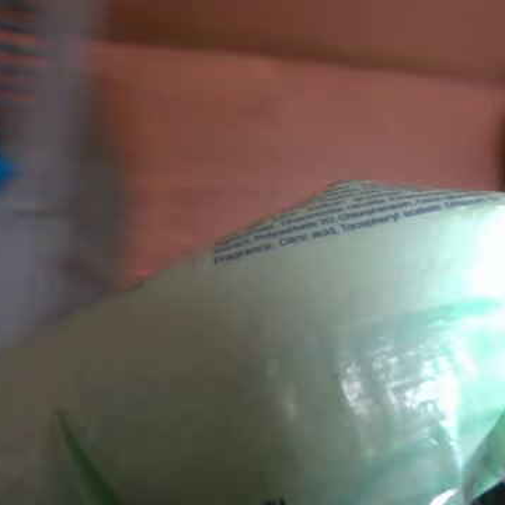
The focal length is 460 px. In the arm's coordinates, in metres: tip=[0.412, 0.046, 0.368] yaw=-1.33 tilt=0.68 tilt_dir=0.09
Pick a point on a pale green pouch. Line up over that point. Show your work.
Pale green pouch: at (389, 349)
Going straight down, the gripper lands at: (302, 415)
Offset right in the image ~ 0.012 m
Offset up in the image ~ 0.012 m
Image right, in the arm's axes = (cos(yaw), sin(yaw)) = (cos(-1.33), sin(-1.33)) = (0.238, -0.971)
Image up, in the arm's axes = (-sin(yaw), cos(yaw)) = (0.971, 0.238)
Move = offset right * image right + offset up * image up = 0.012 * (0.238, -0.971) + 0.012 * (0.971, 0.238) = (0.015, -0.009) m
New position = tip + move = (0.412, 0.046) + (0.015, -0.009) = (0.427, 0.037) m
Distance to move = sqrt(0.015**2 + (-0.009)**2) = 0.017 m
Lined up before moving (within 0.02 m)? 0.017 < 0.02, so yes
